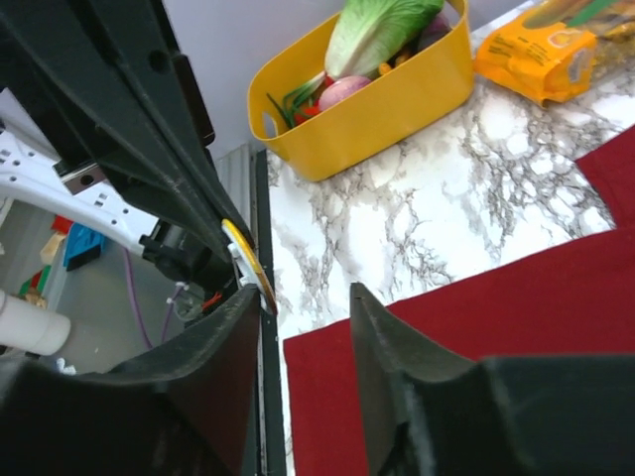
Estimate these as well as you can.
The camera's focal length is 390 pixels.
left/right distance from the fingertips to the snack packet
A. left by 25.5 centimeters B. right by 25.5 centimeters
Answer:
B
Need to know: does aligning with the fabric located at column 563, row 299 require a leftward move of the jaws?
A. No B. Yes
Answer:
A
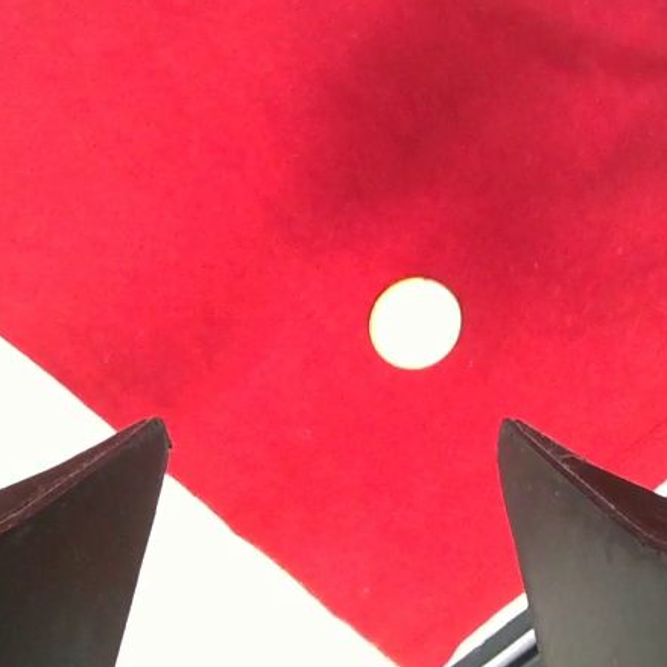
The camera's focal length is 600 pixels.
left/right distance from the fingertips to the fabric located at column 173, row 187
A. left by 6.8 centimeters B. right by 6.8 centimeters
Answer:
A
